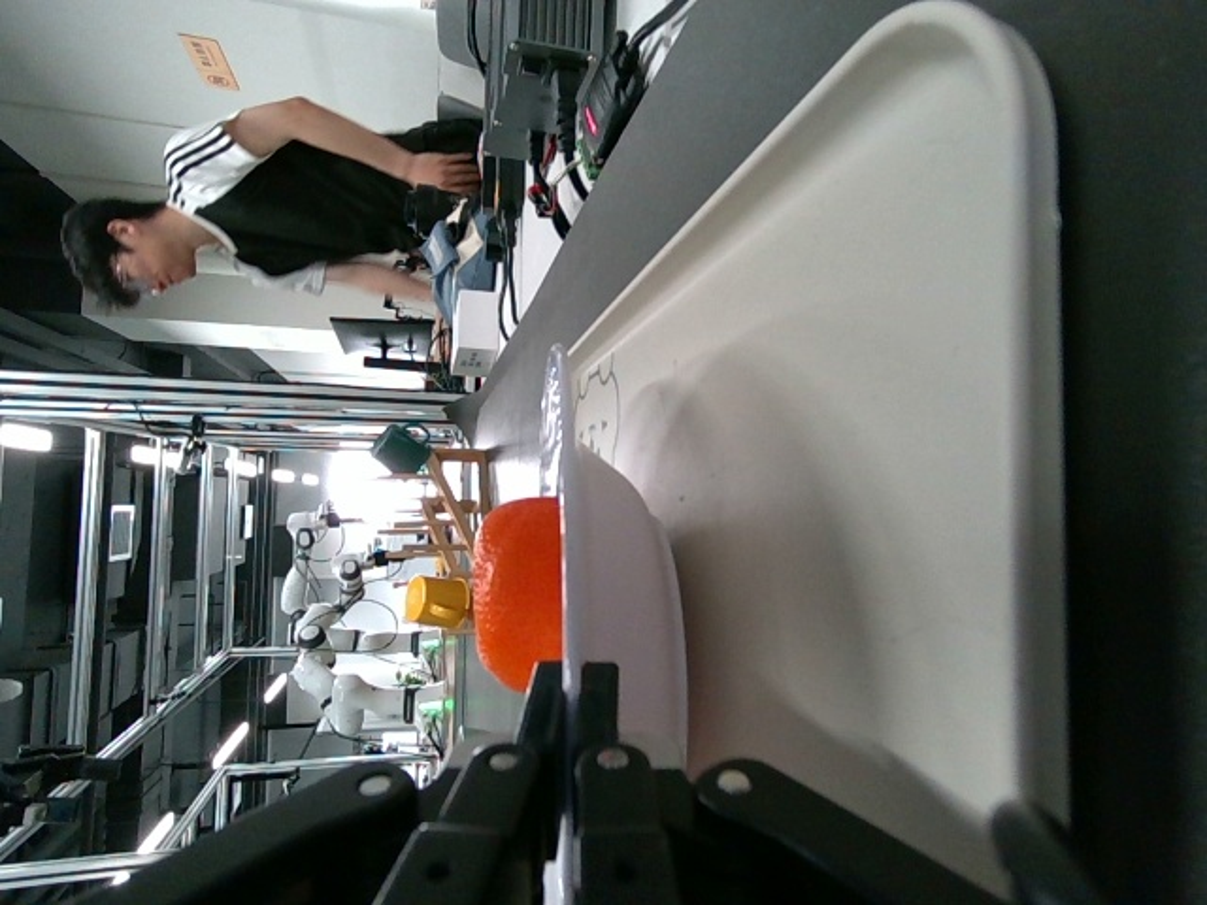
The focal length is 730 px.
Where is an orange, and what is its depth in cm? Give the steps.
Location: (517, 551)
Edge pixels: (517, 500), (517, 691)
Size in the image = 691 - 500 = 191 px
Actual size ≈ 5.7 cm
Depth = focal length × actual size / size in the image = 730 × 5.7 / 191 = 21.8 cm
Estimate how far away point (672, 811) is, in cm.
11.1
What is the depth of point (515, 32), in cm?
44.1
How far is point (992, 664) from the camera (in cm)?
10.6
